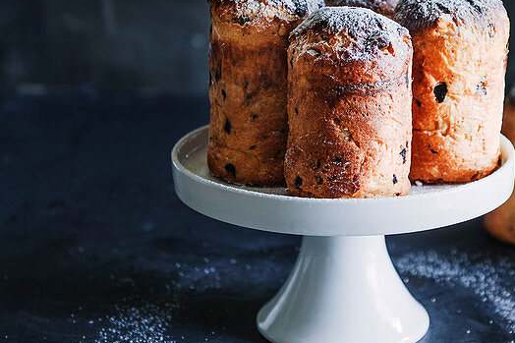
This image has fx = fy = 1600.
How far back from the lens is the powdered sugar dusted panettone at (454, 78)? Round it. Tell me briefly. Around 97 cm.
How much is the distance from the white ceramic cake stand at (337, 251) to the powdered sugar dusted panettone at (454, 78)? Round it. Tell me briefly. Somewhere around 13 cm.
